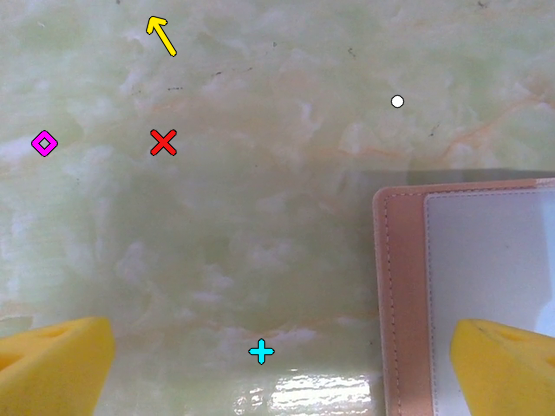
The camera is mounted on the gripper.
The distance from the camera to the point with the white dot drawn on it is 127 mm.
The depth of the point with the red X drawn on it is 126 mm.
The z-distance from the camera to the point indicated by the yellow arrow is 128 mm.
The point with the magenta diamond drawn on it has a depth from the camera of 126 mm.
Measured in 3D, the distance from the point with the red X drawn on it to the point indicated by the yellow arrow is 47 mm.
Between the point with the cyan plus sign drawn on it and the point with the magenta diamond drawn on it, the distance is 111 mm.
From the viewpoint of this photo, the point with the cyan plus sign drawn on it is 123 mm away.
